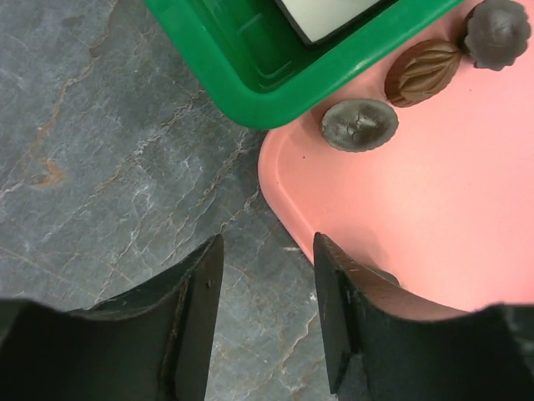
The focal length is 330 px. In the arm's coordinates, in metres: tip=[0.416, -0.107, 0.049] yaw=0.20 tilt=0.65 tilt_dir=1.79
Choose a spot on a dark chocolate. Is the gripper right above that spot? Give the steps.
Dark chocolate: at (425, 68)
Where the gripper would land: (270, 220)
Offset right in the image ~ 0.072 m
Offset up in the image ~ 0.076 m
Image right, in the arm's axes = (cos(yaw), sin(yaw)) = (cos(0.20), sin(0.20)) = (0.980, 0.199)
Image up, in the arm's axes = (-sin(yaw), cos(yaw)) = (-0.199, 0.980)
Move = offset right * image right + offset up * image up = 0.072 * (0.980, 0.199) + 0.076 * (-0.199, 0.980) = (0.055, 0.089) m
Target = tip + move = (0.416, -0.107) + (0.055, 0.089) = (0.471, -0.018) m
Distance to move = sqrt(0.055**2 + 0.089**2) = 0.105 m
Lined up (within 0.02 m)? 0.105 >= 0.02, so no
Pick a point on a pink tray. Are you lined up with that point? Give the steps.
Pink tray: at (430, 208)
Where the gripper would land: (270, 220)
Offset right in the image ~ 0.089 m
Offset up in the image ~ 0.006 m
Image right, in the arm's axes = (cos(yaw), sin(yaw)) = (cos(0.20), sin(0.20)) = (0.980, 0.199)
Image up, in the arm's axes = (-sin(yaw), cos(yaw)) = (-0.199, 0.980)
Move = offset right * image right + offset up * image up = 0.089 * (0.980, 0.199) + 0.006 * (-0.199, 0.980) = (0.086, 0.024) m
Target = tip + move = (0.416, -0.107) + (0.086, 0.024) = (0.502, -0.083) m
Distance to move = sqrt(0.086**2 + 0.024**2) = 0.089 m
Lined up (within 0.02 m)? 0.089 >= 0.02, so no
